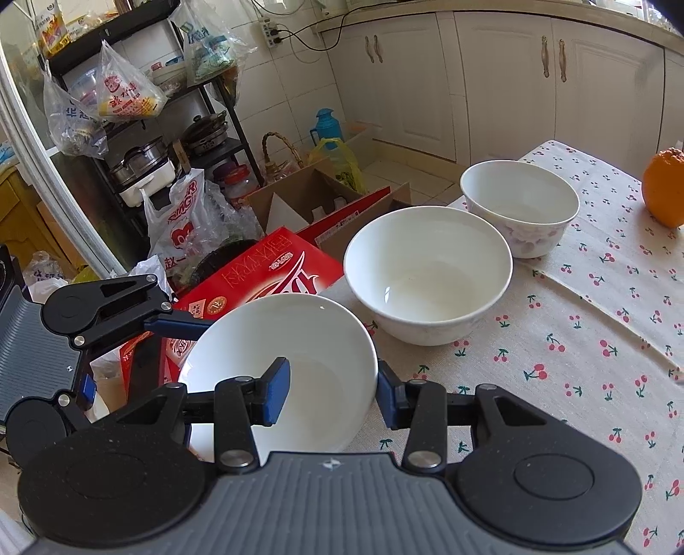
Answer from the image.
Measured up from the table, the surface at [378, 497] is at 13.6 cm.
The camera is 19.4 cm above the table.
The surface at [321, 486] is 13.8 cm above the table.
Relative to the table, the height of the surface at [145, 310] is 8.8 cm.
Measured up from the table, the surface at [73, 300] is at 11.7 cm.
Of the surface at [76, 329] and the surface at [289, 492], the surface at [76, 329] is lower.
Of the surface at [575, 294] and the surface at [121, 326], the surface at [575, 294] is lower.
